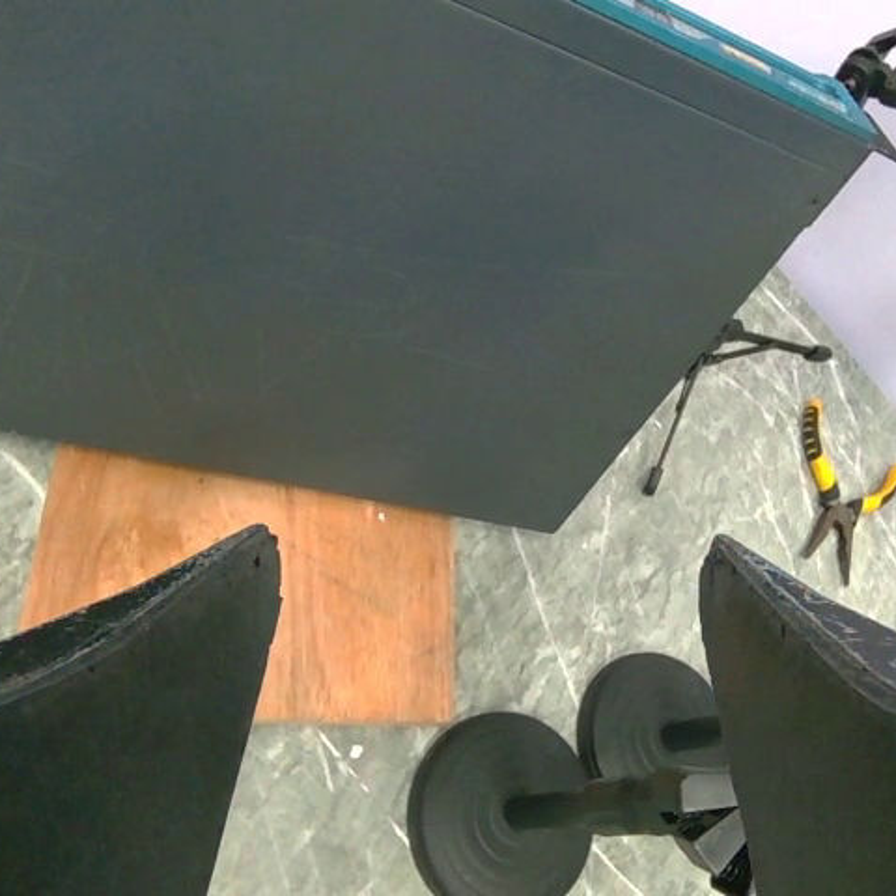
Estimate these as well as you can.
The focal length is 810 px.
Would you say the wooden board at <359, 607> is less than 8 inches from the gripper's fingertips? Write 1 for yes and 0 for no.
0
